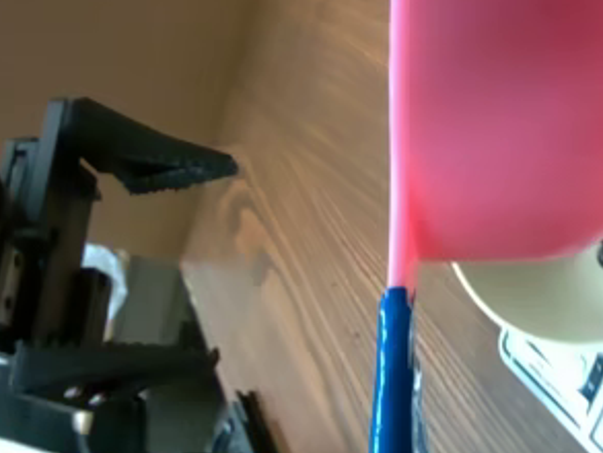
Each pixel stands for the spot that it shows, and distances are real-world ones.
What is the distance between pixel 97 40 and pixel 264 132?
27.5cm

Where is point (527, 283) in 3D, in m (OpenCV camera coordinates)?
(0.087, 0.022, 0.246)

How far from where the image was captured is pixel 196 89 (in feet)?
3.178

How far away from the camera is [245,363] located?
73.9 centimetres

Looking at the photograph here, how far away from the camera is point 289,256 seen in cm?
67.5

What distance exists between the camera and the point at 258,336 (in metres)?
0.719

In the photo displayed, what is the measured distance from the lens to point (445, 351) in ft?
1.371

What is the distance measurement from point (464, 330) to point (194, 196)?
68.8 centimetres

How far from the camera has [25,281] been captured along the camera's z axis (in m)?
0.322

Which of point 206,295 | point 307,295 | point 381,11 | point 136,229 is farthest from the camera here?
point 136,229

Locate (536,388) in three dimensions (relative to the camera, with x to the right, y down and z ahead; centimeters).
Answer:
(11.7, 8.1, 31.7)

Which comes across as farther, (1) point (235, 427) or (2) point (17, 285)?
(1) point (235, 427)

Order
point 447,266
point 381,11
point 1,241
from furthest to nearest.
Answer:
point 381,11
point 447,266
point 1,241

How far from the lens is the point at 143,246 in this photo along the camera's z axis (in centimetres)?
104.0

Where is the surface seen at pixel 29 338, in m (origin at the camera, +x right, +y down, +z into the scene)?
(-0.121, 0.051, 0.321)

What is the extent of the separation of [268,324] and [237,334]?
9.2 cm

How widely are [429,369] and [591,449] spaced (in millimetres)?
157

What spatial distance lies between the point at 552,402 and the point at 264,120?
56.5 cm

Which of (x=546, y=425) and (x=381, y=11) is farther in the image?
(x=381, y=11)

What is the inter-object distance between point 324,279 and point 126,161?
276 millimetres

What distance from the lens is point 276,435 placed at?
635 millimetres

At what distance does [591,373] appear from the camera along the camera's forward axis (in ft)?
0.922

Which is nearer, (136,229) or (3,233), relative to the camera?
(3,233)
